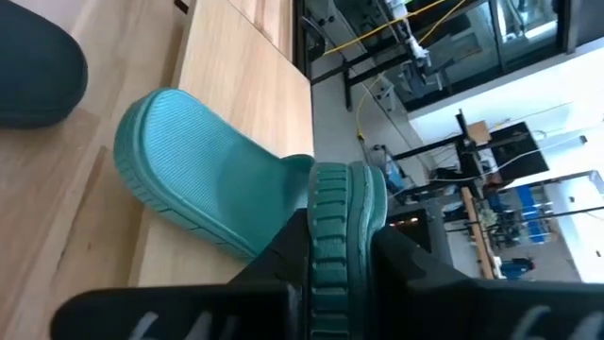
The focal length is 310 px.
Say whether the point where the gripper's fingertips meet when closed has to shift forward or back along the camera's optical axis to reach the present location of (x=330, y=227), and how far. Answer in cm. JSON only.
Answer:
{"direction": "back", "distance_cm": 2.3}

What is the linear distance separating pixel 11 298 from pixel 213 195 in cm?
11.7

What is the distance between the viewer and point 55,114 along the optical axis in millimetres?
181

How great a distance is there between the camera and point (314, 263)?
81mm

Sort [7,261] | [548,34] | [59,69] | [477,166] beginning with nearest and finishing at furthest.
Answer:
[7,261] → [59,69] → [477,166] → [548,34]

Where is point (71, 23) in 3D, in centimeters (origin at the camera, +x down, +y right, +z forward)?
(-11.2, -18.1, 23.2)

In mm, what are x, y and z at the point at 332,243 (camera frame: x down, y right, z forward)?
(20, 7, 84)

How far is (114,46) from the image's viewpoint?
25.7 cm

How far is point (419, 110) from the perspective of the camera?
5569mm

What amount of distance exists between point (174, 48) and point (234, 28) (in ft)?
0.22

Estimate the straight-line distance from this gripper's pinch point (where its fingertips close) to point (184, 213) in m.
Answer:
0.11

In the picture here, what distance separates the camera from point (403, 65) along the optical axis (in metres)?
3.93

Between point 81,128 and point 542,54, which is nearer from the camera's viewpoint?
point 81,128

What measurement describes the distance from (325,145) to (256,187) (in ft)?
7.99

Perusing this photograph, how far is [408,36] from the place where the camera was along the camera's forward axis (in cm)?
271.6

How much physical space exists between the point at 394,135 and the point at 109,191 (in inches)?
187.23

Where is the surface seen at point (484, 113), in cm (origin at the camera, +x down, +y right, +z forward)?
(-95.5, 297.0, 515.7)

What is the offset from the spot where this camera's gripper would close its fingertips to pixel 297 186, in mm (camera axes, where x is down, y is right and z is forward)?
(-4, -20, 173)

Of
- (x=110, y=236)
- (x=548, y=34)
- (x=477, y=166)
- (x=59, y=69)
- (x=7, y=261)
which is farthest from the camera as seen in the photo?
(x=548, y=34)

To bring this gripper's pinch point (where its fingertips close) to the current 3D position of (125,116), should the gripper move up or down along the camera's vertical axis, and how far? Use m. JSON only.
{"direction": "up", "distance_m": 0.049}

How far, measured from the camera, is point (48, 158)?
0.20 meters

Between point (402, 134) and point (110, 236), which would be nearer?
point (110, 236)

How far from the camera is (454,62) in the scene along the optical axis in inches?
195.89

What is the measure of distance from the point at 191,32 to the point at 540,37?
5.86m

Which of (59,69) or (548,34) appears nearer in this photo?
(59,69)

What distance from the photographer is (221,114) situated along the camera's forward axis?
277 mm

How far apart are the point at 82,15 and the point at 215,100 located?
11.8 centimetres
